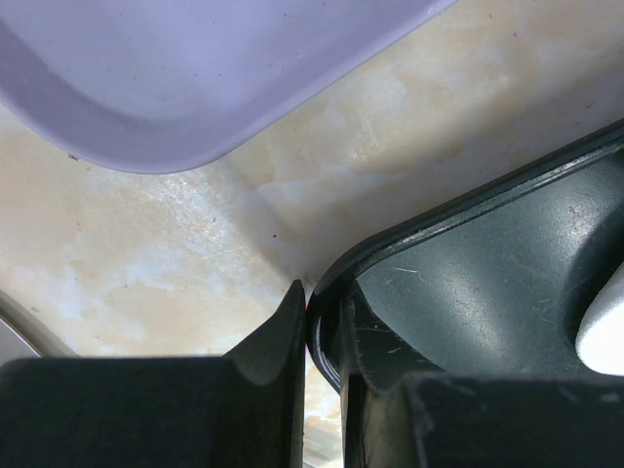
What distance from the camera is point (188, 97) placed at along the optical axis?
0.113m

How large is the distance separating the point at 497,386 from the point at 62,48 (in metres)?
0.119

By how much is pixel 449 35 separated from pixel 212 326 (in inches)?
4.90

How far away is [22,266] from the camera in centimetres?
13.8

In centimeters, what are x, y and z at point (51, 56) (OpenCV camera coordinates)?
(-6.4, -4.4, 10.5)

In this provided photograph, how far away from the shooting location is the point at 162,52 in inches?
4.19

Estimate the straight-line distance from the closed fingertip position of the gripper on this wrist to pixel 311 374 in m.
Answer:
0.049

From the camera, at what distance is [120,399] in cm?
3.3

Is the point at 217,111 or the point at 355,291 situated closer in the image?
the point at 217,111

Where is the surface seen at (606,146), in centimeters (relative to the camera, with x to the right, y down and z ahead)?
(9.1, -2.7, 12.5)

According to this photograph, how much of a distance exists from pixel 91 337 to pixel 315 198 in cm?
10.0

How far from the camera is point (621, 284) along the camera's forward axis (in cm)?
14.9

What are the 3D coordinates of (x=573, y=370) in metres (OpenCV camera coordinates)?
(0.121, 0.063, 0.188)

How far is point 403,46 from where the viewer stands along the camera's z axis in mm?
110

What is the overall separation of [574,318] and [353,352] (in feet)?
0.421

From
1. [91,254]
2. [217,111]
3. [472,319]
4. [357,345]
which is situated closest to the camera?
[357,345]

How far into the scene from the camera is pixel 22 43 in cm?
10.3

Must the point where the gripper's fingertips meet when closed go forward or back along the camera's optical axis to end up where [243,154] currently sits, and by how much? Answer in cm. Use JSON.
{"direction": "back", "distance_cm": 2.6}

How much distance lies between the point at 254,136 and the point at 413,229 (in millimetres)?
58

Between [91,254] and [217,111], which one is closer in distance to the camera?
[217,111]

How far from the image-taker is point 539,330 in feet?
0.564

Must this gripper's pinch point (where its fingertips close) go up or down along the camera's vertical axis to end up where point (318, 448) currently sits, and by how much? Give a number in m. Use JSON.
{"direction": "down", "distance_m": 0.089}

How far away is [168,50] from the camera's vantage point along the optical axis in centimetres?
10.6

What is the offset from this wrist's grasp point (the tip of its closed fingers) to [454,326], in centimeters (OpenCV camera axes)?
(5.2, 1.8, 1.8)

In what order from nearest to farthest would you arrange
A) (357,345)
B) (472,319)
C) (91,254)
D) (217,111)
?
(357,345) → (217,111) → (91,254) → (472,319)

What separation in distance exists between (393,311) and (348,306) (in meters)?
0.043
